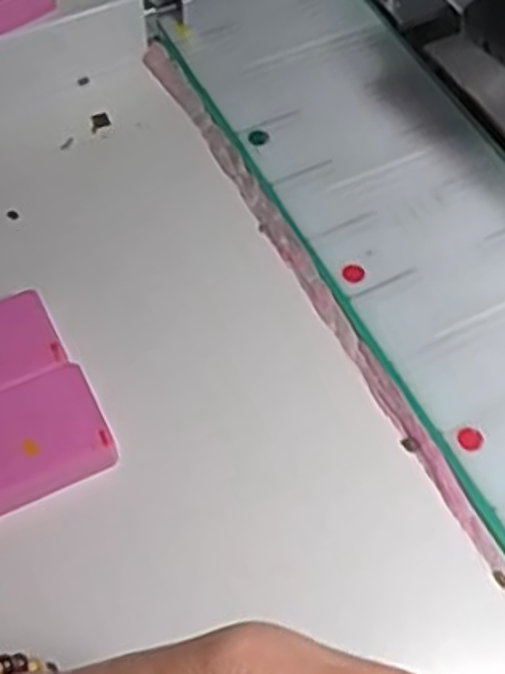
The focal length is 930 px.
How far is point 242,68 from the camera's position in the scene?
50.9cm

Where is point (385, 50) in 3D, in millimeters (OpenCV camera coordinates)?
(74, -160, 517)

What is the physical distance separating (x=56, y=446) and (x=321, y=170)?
194 millimetres

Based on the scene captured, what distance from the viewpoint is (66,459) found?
0.374 m

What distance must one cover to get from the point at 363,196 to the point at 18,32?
7.67 inches

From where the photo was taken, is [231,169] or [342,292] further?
[231,169]

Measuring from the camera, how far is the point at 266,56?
1.673 ft

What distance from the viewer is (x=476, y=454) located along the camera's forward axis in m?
0.388

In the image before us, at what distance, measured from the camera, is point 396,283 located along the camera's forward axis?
433 millimetres

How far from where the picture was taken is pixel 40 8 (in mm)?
471

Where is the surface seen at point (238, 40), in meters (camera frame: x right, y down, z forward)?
(-0.008, -0.167, 0.522)

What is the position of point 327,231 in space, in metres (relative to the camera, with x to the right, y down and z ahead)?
(0.036, -0.051, 0.449)

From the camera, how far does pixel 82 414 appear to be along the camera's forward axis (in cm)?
38.7

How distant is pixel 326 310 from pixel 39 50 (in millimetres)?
208

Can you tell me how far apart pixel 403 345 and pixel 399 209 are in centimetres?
7.5

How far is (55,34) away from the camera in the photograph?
19.08 inches

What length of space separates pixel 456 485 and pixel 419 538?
0.027 metres

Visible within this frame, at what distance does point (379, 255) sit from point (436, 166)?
65 mm

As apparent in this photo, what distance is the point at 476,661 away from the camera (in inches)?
14.07
